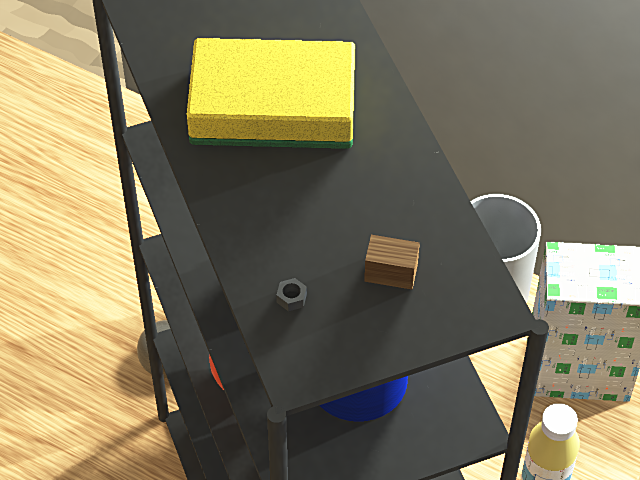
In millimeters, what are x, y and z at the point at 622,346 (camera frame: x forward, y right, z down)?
(1490, 280, 99)

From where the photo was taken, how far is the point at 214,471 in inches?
53.44

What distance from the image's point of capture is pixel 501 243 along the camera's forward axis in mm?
1642

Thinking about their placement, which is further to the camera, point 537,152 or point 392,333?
point 537,152

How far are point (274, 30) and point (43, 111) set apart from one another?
766 millimetres

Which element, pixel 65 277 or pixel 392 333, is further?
pixel 65 277

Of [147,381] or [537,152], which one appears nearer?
[147,381]

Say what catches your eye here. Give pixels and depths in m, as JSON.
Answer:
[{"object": "box", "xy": [589, 321], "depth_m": 1.460}, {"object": "block", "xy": [391, 262], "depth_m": 0.934}]

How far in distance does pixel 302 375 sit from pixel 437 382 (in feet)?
0.613

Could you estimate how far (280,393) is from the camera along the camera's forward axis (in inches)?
35.72

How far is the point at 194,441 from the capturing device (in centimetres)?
137.4

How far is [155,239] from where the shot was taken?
1323mm

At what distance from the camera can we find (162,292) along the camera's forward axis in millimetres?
1292

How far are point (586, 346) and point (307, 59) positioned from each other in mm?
581

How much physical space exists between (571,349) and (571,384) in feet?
0.207

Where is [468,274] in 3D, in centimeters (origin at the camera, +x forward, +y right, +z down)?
(95.5, 8.8, 2.1)

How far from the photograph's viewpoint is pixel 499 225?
161.9cm

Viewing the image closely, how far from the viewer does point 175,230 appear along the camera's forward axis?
45.32 inches
